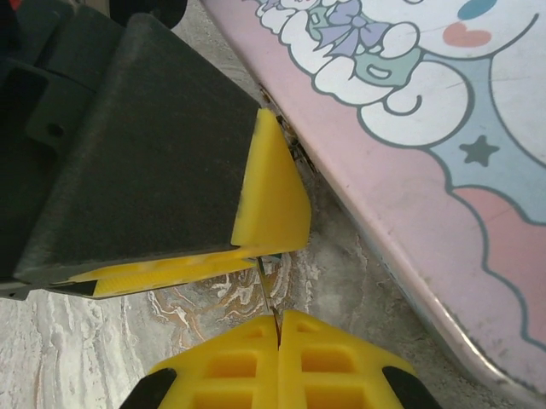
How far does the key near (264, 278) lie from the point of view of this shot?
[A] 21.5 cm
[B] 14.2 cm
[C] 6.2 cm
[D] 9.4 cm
B
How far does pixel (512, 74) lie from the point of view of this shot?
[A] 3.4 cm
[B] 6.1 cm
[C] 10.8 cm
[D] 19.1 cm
B
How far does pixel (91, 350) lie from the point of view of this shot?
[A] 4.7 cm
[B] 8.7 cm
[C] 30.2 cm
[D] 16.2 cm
D
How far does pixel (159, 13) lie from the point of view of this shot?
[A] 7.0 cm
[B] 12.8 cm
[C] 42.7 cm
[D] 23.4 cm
B
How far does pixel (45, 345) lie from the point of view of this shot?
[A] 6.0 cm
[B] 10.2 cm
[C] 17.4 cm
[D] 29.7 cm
C
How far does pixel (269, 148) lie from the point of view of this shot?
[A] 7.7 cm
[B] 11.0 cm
A
